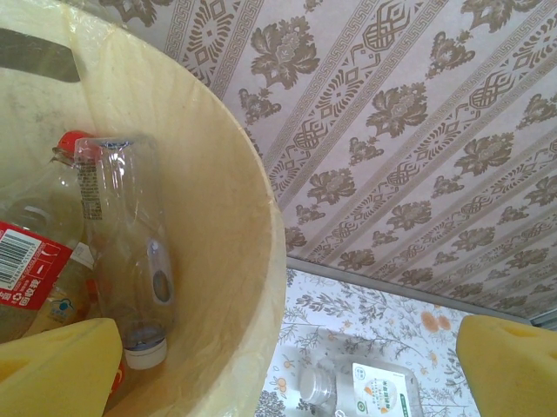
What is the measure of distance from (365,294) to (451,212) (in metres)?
0.199

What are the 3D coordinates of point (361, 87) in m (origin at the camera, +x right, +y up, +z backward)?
(0.083, 0.127, -0.351)

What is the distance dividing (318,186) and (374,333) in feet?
0.885

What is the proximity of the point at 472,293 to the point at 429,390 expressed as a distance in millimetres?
267

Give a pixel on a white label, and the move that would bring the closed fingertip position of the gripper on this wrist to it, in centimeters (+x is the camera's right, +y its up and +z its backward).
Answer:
(370,386), offset (11.2, -19.2, -33.6)

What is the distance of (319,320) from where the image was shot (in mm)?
518

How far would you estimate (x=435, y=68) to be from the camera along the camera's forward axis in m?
0.335

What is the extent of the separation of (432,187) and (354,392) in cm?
28.7

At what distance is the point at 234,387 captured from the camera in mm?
122

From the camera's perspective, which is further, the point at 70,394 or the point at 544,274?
the point at 544,274

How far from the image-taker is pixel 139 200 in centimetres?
25.6

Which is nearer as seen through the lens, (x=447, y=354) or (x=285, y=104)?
(x=285, y=104)

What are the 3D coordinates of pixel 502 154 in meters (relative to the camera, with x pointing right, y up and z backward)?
(0.277, 0.069, -0.421)

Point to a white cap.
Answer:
(146, 355)

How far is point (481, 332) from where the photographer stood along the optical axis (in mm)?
83

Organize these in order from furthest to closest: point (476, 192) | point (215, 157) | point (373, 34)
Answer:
point (476, 192) → point (373, 34) → point (215, 157)

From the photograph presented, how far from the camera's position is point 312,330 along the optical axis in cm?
50.0

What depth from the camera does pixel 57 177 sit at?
265 mm

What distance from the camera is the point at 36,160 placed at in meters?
0.272
